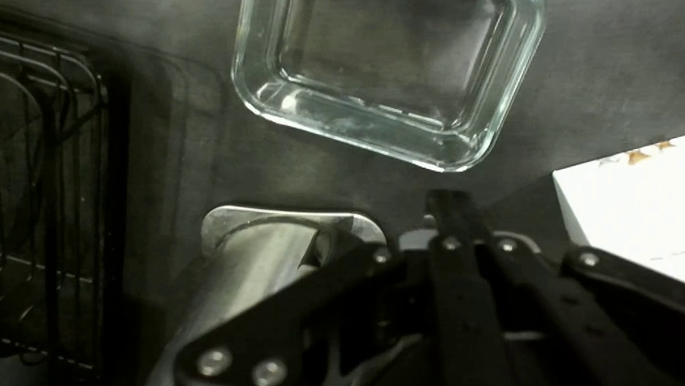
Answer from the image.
The surface at (x=387, y=193) is at a depth of 41.2 cm.
The surface at (x=406, y=101) lies at roughly 37.2 cm from the camera.
The surface at (x=590, y=55) and the surface at (x=659, y=191) are 10.3 cm apart.
The surface at (x=184, y=340) is at a depth of 33.1 cm.
The surface at (x=447, y=215) sits 14.7 cm from the camera.
A string stretched from the surface at (x=406, y=101) to the surface at (x=447, y=215) would measure 23.8 cm.
The range from the camera to the surface at (x=659, y=191) is 30.4 cm.
The distance between the lens and the surface at (x=533, y=10) is 27.8 cm.
